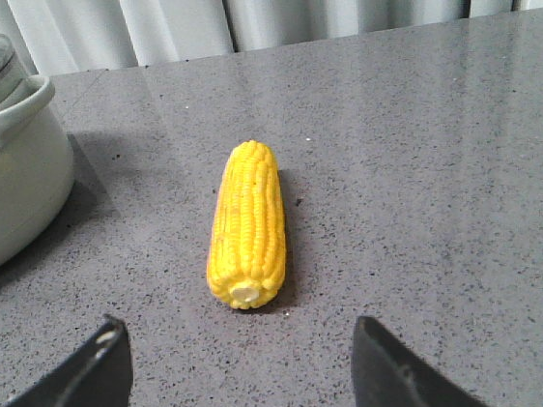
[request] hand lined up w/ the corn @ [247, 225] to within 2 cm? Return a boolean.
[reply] false
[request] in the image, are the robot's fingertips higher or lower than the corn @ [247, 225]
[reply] lower
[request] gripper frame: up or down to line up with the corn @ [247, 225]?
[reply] down
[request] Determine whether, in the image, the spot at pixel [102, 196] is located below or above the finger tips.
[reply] above
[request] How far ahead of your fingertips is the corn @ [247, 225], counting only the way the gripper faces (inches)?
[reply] 7.2
